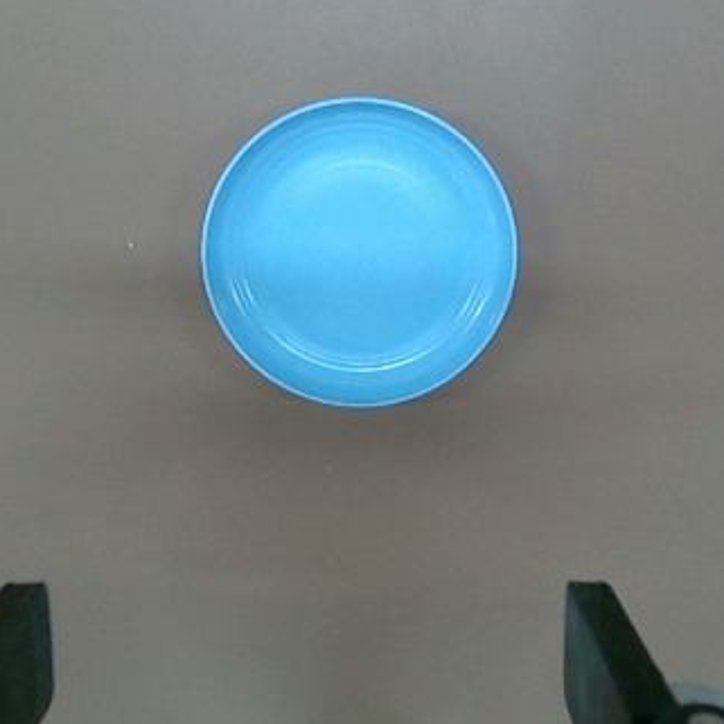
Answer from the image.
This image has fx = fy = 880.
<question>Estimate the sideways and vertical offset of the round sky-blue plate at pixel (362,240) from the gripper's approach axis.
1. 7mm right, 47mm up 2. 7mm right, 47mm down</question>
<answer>1.</answer>
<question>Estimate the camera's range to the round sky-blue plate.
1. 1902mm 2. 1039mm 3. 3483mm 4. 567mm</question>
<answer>4.</answer>
